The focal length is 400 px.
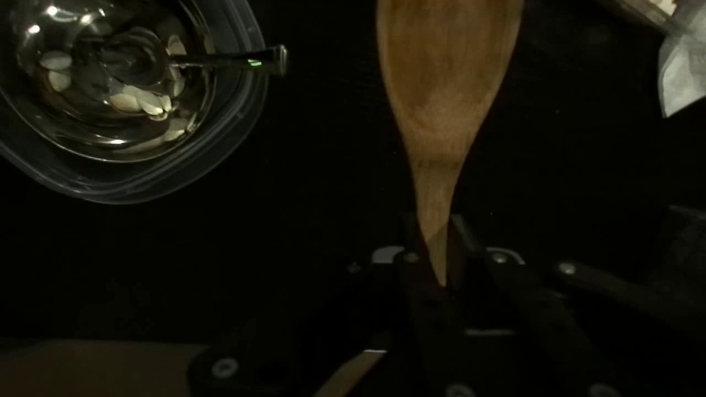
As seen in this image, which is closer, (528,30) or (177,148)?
(177,148)

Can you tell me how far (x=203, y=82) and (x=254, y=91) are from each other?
0.05m

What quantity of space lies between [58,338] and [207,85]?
0.898ft

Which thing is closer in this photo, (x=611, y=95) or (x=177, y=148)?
(x=177, y=148)

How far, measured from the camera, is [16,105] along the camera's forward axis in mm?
235

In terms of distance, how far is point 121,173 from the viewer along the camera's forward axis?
0.779 ft

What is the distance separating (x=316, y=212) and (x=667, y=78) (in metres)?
0.33

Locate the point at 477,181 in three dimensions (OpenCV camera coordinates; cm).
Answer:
(10.9, -1.6, 36.2)

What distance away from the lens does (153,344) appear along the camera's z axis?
1.198ft

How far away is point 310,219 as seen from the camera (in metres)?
0.35

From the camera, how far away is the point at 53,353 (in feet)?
1.13

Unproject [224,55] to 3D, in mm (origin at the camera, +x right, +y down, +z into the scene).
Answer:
(-75, -83, 231)

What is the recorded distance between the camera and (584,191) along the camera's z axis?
37.9cm

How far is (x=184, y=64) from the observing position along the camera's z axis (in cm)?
24.9

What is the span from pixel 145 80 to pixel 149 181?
0.279ft

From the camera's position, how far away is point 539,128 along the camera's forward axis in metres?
0.35

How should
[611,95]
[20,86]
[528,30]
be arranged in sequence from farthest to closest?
[611,95]
[528,30]
[20,86]
